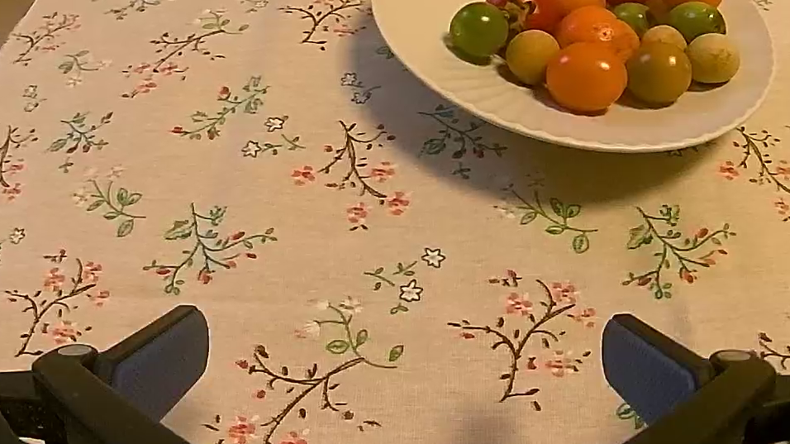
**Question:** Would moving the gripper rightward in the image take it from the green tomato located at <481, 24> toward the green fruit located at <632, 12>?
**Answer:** yes

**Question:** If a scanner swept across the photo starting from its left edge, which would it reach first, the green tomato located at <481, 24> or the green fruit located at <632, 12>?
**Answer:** the green tomato

